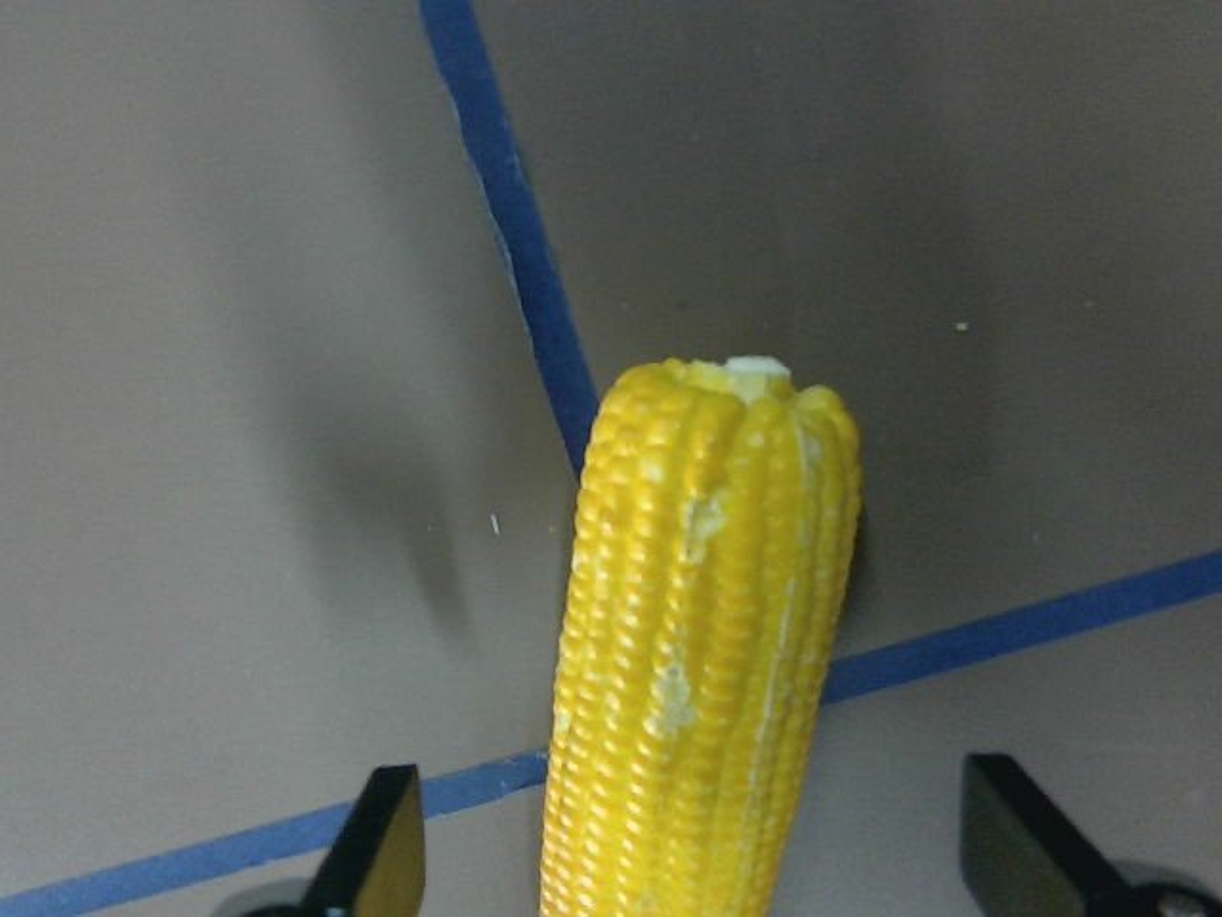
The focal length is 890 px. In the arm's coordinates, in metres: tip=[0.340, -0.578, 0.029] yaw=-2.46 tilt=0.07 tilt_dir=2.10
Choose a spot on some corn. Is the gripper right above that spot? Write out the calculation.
Corn: pixel (699, 652)
Going straight down, the gripper lands at: (684, 779)
Offset right in the picture ≈ 0.001 m
Offset up in the picture ≈ 0.027 m
Picture right, in the arm's axes = (cos(yaw), sin(yaw)) = (cos(-2.46), sin(-2.46)) = (-0.777, -0.630)
Picture up, in the arm's axes = (-sin(yaw), cos(yaw)) = (0.630, -0.777)
Move = offset right × picture right + offset up × picture up = 0.001 × (-0.777, -0.630) + 0.027 × (0.630, -0.777) = (0.016, -0.022) m
Goal = tip + move = (0.340, -0.578) + (0.016, -0.022) = (0.356, -0.600) m
Distance to move = √(0.016² + (-0.022)²) = 0.027 m
Lined up (within 0.02 m)? 0.027 ≥ 0.02, so no
